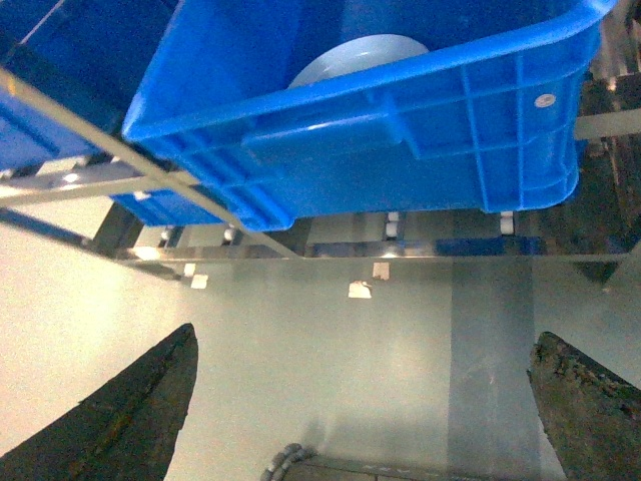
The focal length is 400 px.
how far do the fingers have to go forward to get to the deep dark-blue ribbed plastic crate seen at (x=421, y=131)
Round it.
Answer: 7 in.
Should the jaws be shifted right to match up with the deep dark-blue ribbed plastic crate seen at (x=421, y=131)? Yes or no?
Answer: Yes.
